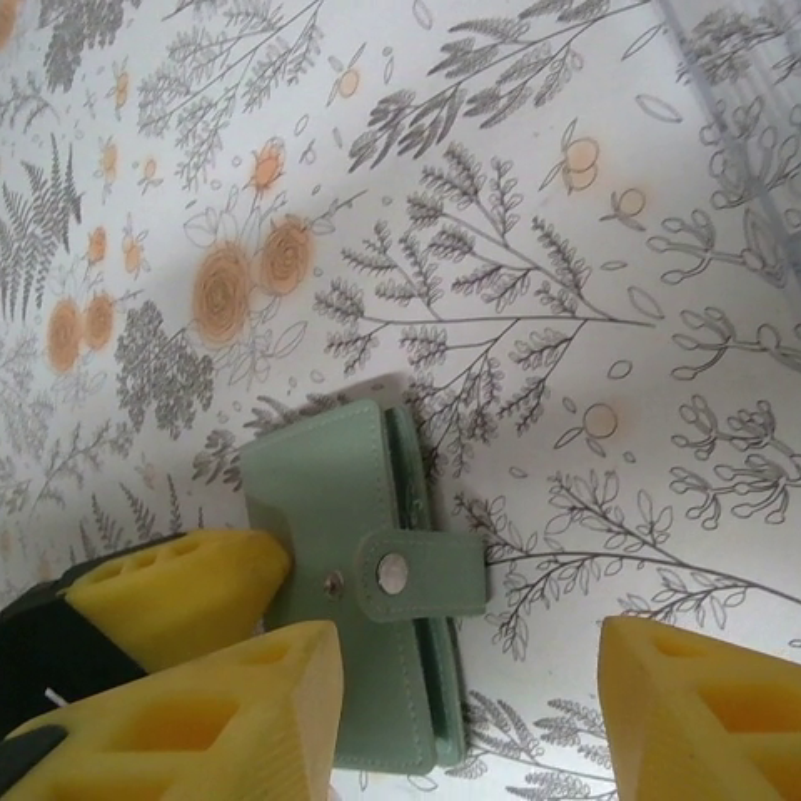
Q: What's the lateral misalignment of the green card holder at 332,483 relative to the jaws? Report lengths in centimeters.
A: Looks like 4.0cm to the left.
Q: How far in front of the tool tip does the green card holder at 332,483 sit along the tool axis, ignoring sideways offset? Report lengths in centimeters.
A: Roughly 10.2cm.
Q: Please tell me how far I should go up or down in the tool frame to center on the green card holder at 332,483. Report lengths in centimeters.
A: Shift 3.6cm down.
